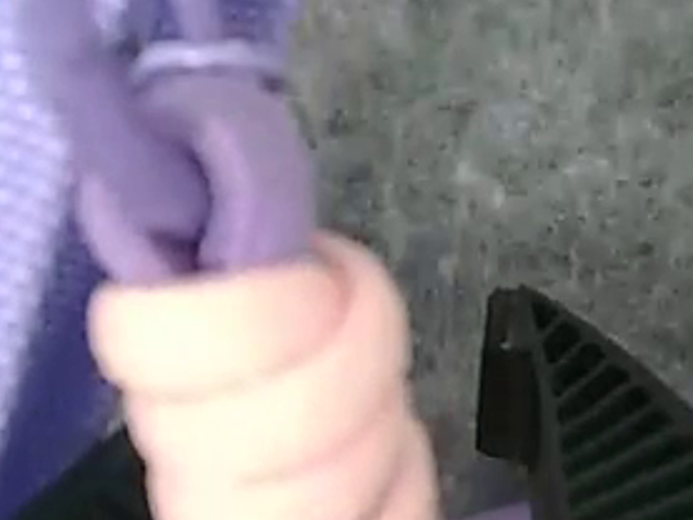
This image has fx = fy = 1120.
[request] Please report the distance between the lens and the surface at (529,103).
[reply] 0.135 metres
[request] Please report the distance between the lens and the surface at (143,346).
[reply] 0.074 metres
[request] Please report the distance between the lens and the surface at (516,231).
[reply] 0.135 metres
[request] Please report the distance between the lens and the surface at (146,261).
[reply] 0.075 metres
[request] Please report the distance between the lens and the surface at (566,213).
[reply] 0.134 metres
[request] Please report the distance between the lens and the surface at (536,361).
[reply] 0.114 metres
